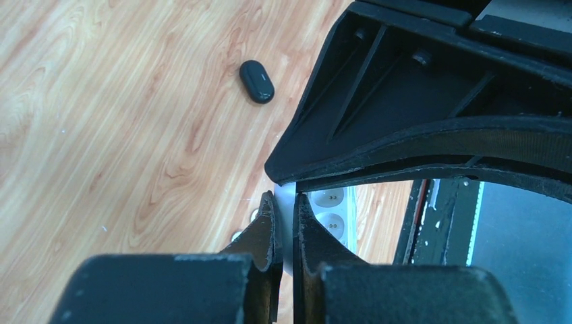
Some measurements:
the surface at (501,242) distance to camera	57.3 centimeters
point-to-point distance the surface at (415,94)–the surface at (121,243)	36.9 centimeters
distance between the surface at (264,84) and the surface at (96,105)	21.6 centimeters
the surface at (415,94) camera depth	10.1 centimeters
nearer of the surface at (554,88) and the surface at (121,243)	the surface at (554,88)
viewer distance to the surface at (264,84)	42.1 centimeters
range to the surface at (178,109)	39.6 centimeters
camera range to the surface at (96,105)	36.1 centimeters
